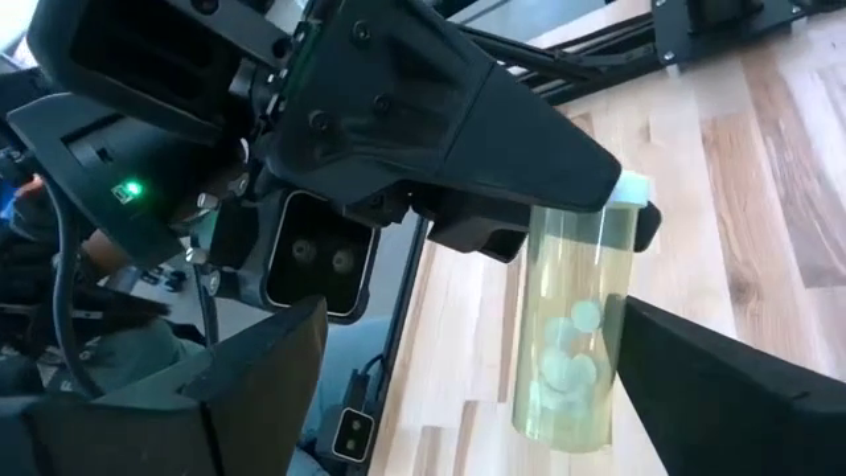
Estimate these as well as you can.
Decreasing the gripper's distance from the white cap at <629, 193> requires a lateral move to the right.
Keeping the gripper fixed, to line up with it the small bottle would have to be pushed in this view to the left.
